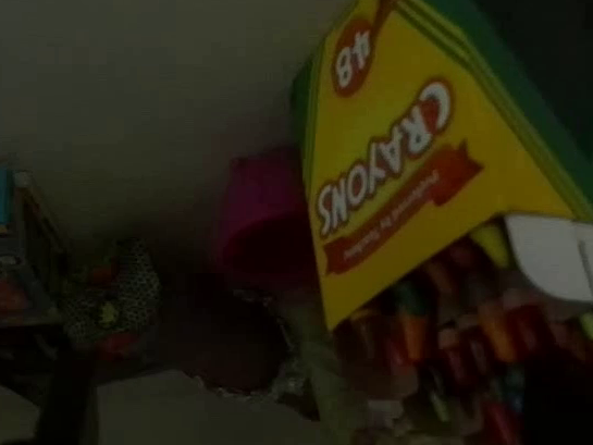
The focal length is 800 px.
1. I'm trying to figure out if the surface at (317, 14) or the surface at (250, 213) is closer to the camera. Which?
The surface at (317, 14).
2. Depth of the surface at (0, 199) from the viewer, in millimetres?
255 millimetres.
3. State how much farther from the camera the surface at (139, 328) is than the surface at (398, 138). Measure in millimetres.
95 millimetres.
4. What depth would a depth sensor at the camera report for the surface at (82, 247), in millimetres?
327 millimetres.
